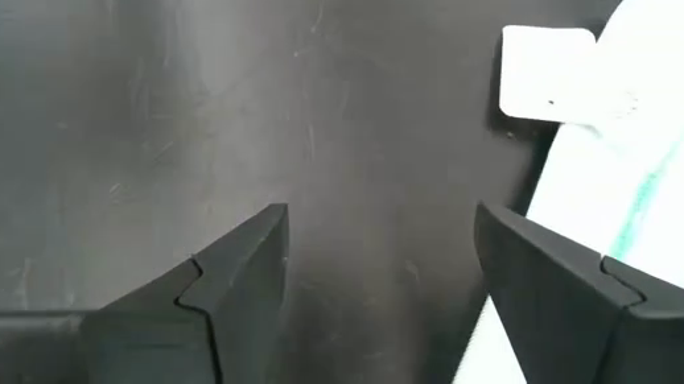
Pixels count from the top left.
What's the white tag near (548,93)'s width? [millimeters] Roughly 33 mm.
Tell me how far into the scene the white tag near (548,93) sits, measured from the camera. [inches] Estimated at 6.5 in.
